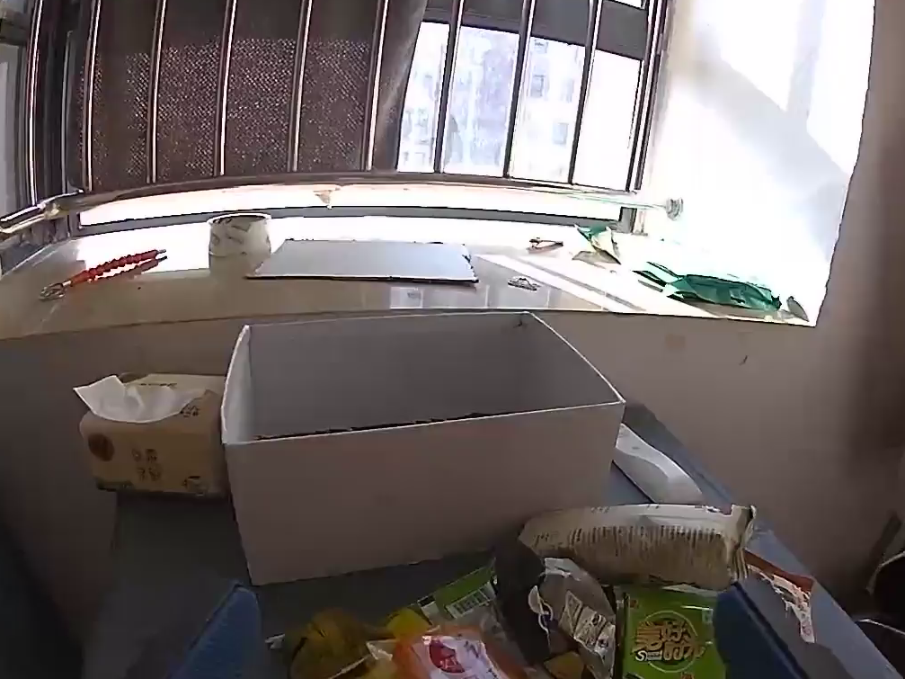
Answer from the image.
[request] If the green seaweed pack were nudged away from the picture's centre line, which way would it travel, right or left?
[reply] Right
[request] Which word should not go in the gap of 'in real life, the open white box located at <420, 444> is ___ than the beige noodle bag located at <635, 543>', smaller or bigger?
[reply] Smaller
